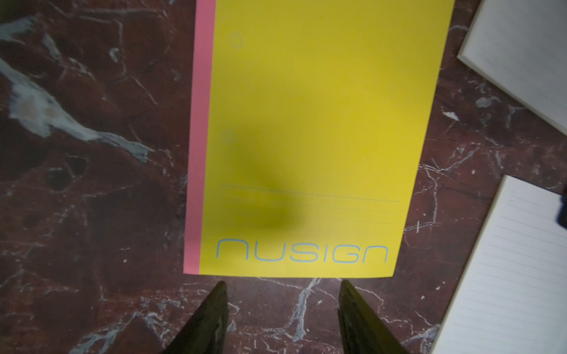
**The page located at x=514, y=47, left or right of the fingertips, and how much?
A. right 16.2 centimeters
B. left 16.2 centimeters**
A

**For a straight-on approach to the notebook located at x=314, y=87, what lateral and vertical repositioning does the gripper need first?
A. right 1.9 centimeters, up 7.8 centimeters
B. right 1.9 centimeters, down 7.8 centimeters**
A

**Along the approach direction, how far is the page located at x=514, y=47 past the fingertips?
A. 36.1 centimeters
B. 23.4 centimeters
C. 15.2 centimeters
D. 9.9 centimeters**
D

**If we only count the gripper's forward direction, how far is the notebook located at x=314, y=87 from the fingertips?
A. 11.1 centimeters
B. 6.9 centimeters**
B

